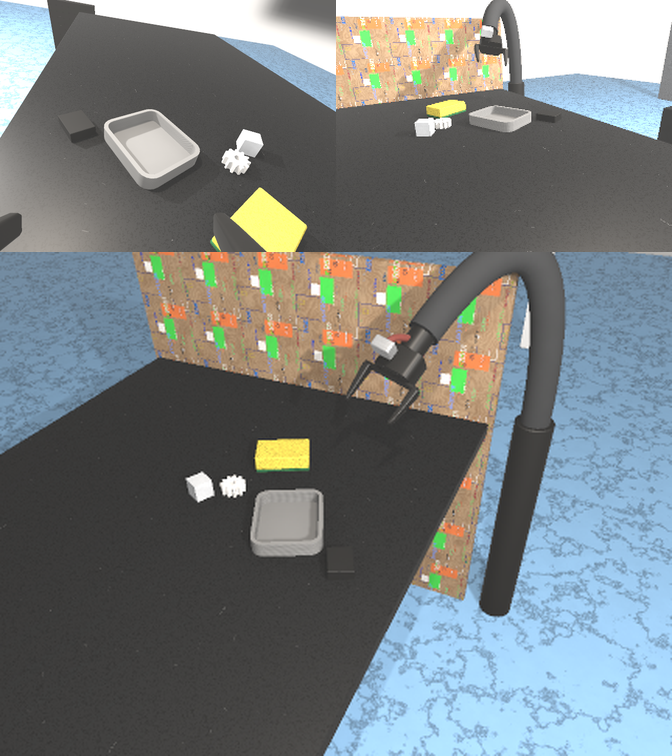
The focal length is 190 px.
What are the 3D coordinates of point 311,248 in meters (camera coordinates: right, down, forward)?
(0.205, 0.174, 0.266)

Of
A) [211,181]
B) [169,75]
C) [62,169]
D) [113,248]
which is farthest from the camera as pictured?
[169,75]

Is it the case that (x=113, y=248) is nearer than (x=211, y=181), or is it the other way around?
(x=113, y=248)

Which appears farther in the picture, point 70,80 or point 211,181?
point 70,80

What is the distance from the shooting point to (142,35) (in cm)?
102.5

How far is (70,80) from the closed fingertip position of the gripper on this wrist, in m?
0.502

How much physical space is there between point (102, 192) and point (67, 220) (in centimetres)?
5.3

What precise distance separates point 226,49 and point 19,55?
2.016m

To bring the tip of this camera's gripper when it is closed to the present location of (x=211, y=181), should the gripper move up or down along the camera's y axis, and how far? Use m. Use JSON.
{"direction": "down", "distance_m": 0.048}

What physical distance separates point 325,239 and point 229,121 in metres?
0.289

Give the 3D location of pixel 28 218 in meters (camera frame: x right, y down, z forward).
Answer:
(-0.169, 0.113, 0.227)

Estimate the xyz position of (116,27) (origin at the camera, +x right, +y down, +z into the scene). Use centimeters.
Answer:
(-28.7, -55.2, 104.6)

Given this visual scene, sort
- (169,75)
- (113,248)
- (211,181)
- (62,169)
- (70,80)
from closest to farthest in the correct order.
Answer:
(113,248) → (62,169) → (211,181) → (70,80) → (169,75)

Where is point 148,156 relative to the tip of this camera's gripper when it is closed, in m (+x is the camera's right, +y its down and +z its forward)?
(-0.009, 0.005, 0.244)

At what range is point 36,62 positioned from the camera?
1842mm

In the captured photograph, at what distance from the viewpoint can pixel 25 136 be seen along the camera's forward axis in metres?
0.324

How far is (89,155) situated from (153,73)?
16.13 inches

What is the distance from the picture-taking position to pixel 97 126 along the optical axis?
1.244 ft

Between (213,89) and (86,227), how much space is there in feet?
1.764

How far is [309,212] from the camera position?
0.313 m

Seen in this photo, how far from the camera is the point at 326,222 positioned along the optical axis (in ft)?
0.998

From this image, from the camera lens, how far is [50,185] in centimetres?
26.4

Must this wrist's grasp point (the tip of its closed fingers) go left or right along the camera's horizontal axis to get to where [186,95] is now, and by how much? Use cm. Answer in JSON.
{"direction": "right", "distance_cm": 8.0}

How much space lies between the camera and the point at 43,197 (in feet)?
0.819

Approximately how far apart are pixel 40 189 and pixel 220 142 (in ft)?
1.106

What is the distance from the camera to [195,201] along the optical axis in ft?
0.946
